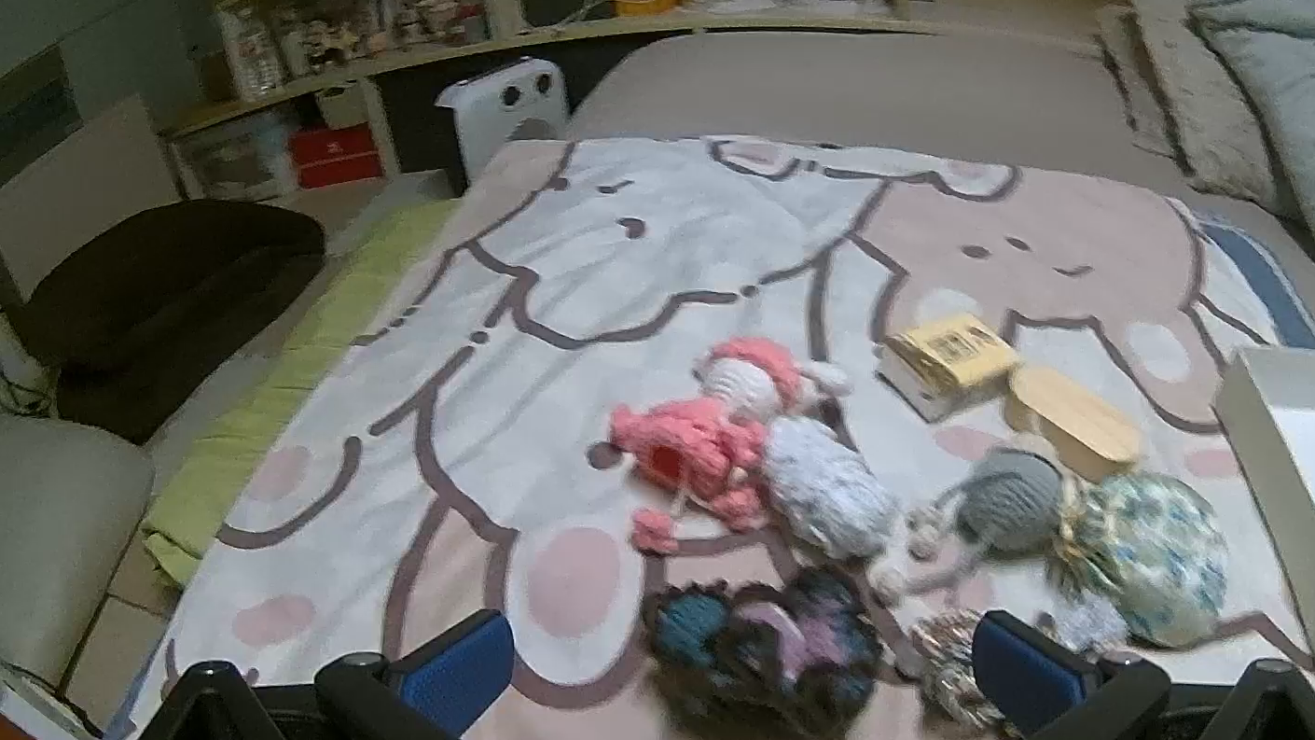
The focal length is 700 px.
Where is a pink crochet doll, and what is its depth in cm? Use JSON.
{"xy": [699, 444], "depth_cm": 32.5}
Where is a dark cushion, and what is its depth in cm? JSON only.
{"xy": [172, 268], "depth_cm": 76.3}
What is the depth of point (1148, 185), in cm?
67.0
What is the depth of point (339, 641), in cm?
27.6
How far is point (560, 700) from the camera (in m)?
0.271
